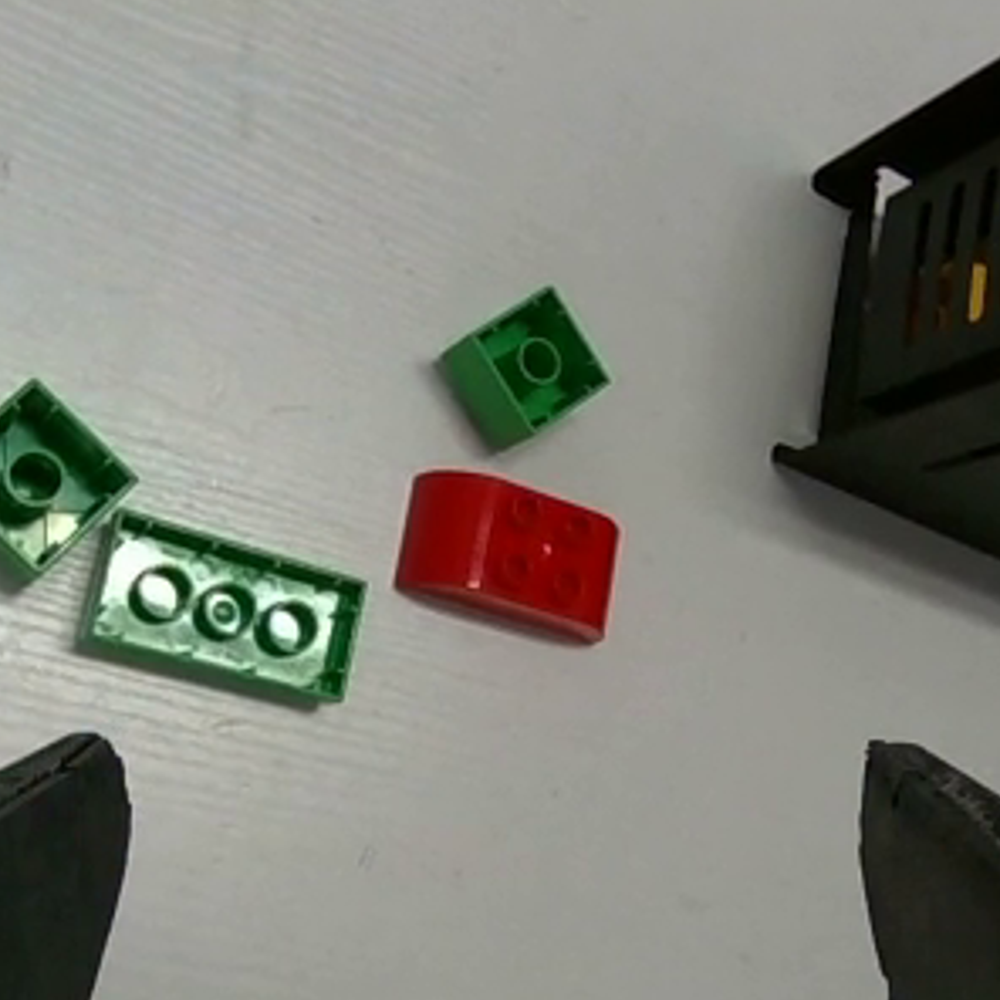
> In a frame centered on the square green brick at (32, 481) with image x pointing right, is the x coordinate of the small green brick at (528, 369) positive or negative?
positive
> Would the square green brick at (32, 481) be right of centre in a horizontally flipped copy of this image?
yes
